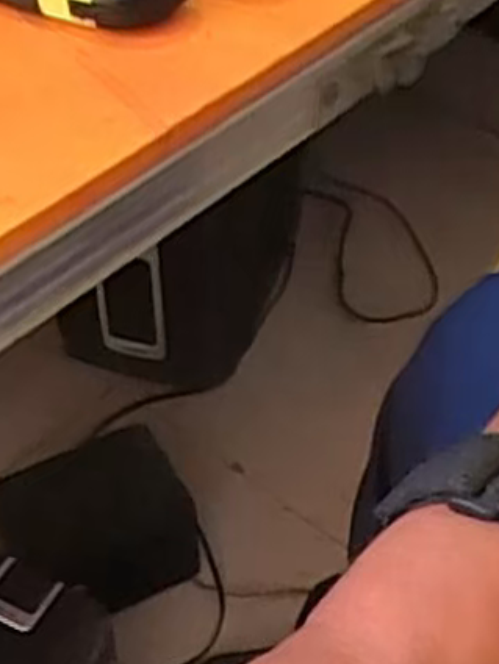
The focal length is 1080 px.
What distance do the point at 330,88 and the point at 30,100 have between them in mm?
124

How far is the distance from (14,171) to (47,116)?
0.106 feet

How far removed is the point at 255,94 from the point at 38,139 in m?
0.083

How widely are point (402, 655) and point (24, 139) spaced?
223 mm

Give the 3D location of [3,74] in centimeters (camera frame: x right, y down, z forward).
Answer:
(-8.7, -8.9, 40.4)

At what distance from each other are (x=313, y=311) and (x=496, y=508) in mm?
846

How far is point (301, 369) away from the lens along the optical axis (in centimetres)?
109.5

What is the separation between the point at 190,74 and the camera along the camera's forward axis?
0.404 metres

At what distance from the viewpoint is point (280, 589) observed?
2.847 ft

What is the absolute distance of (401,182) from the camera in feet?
3.544

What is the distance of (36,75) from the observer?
0.403 meters

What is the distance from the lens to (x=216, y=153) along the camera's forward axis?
16.06 inches

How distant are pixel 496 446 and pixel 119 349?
2.492 feet

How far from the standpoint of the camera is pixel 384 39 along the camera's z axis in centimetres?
45.9

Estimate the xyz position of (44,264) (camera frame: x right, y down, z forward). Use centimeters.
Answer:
(-6.7, -2.1, 36.4)

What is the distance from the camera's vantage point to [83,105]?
0.388m

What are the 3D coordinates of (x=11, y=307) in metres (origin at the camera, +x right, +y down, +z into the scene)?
(-0.078, -0.007, 0.362)

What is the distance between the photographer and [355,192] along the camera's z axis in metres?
1.065
